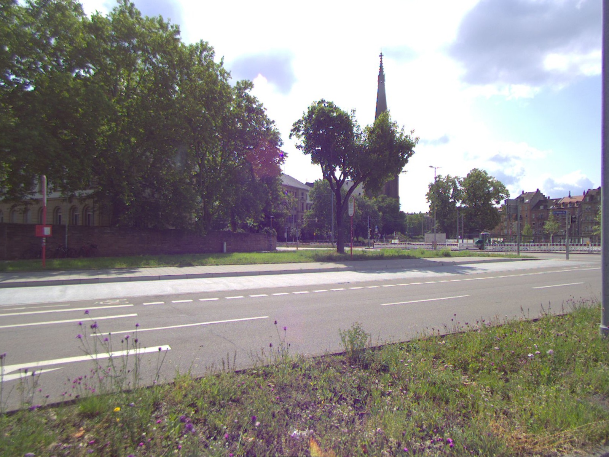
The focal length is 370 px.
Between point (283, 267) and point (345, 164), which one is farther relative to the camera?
point (345, 164)

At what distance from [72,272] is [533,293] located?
14.5 metres

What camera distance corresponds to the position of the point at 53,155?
67.9 feet

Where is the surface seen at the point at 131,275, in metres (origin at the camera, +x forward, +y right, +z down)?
(13.18, -6.20, 1.61)

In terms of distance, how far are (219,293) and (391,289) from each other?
4.88m

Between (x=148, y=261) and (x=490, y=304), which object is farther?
(x=148, y=261)

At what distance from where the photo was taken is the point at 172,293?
33.6 ft

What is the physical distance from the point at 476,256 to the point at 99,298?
21.0 meters

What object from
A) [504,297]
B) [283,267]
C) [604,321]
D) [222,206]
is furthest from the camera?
[222,206]

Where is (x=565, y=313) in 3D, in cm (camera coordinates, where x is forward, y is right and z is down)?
(605, 410, 129)

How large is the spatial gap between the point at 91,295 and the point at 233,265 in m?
7.00

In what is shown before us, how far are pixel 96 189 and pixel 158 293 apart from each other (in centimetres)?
2837

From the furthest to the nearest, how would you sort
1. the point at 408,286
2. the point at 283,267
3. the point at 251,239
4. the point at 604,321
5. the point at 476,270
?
the point at 251,239, the point at 476,270, the point at 283,267, the point at 408,286, the point at 604,321

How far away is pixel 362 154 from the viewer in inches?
1015

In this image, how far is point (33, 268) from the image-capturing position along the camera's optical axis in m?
14.0

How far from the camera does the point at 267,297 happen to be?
943cm

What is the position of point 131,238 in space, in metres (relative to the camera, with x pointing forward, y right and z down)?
(30.91, -14.51, 0.84)

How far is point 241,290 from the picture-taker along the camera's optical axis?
10595 millimetres

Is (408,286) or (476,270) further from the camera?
(476,270)

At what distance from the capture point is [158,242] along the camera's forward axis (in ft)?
109

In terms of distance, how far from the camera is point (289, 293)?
10.1m

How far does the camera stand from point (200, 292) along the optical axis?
10305 millimetres

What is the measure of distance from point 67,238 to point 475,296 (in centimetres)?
2736
